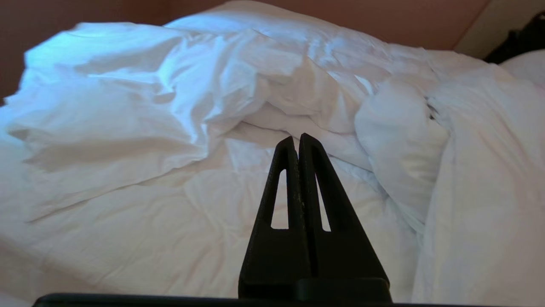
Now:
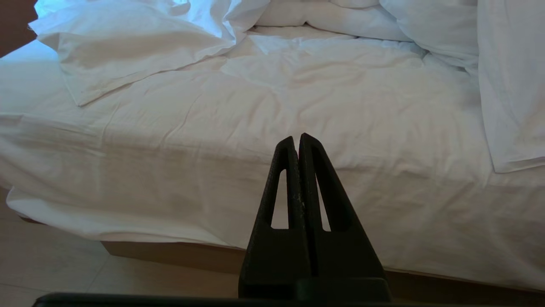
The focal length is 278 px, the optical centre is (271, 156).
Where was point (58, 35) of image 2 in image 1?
[27, 131]
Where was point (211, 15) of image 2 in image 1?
[192, 114]
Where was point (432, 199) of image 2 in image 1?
out of view
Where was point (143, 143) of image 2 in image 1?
[81, 277]
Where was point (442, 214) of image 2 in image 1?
out of view
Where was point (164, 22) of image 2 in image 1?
[141, 124]
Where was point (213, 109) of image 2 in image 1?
[156, 255]
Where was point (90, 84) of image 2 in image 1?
[44, 197]
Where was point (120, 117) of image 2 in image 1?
[65, 244]
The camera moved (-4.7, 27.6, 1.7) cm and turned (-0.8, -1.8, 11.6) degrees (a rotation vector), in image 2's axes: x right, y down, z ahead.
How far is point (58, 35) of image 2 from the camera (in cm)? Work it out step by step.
In image 1: (27, 131)
Lens distortion: small
Corrected for the turn = (27, 131) rotated by (0.8, 1.8, -11.6) degrees = (42, 175)
Disparity in y = 175 - 35 = 140 px
Pixels from centre = 175 - 156 = 19 px
Depth = (focal length * move down - pixels from centre * move ahead) / disparity = (278 * 27.6 - 19 * 1.7) / 140 = (7672.8 - 32.3) / 140 = 7640.5 / 140 = 54.6 cm
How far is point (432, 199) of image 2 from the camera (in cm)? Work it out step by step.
In image 1: out of view, so can't triangulate
Depth: about 41.7 cm
